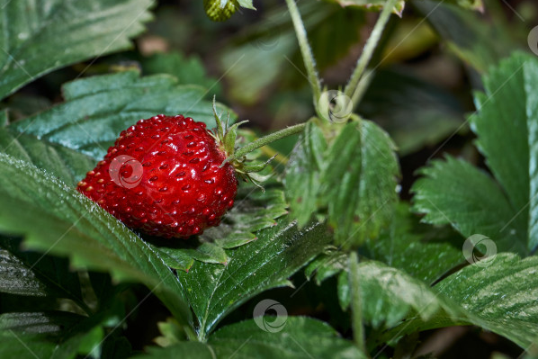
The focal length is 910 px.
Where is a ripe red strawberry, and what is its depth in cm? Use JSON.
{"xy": [165, 177], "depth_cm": 10.4}
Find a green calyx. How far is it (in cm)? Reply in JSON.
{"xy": [229, 149], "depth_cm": 10.6}
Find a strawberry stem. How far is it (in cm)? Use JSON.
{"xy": [383, 22], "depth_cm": 9.8}
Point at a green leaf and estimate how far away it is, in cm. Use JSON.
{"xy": [42, 212], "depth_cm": 9.1}
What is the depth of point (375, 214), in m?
0.09
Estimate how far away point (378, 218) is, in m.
0.09
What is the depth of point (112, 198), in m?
0.11
